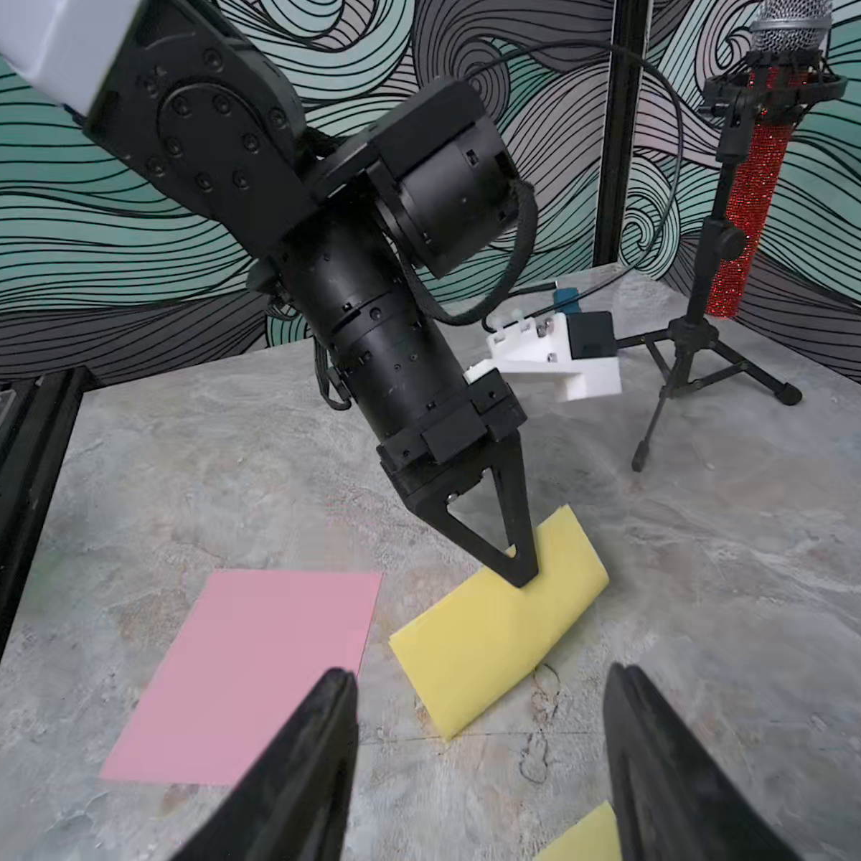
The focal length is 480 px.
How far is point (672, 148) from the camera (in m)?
0.643
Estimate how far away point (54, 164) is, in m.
0.473
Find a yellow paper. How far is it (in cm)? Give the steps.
Pixel: (478, 641)
Edge pixels: (416, 690), (596, 555)
Size in pixels = sqrt((596 - 416)^2 + (690 - 555)^2) = 225 px
True size: about 11.9 cm
Depth = focal length * true size / size in pixels = 480 * 11.9 / 225 = 25.4 cm
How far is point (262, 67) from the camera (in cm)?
20.0
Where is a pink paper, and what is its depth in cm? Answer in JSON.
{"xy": [273, 626], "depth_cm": 30.6}
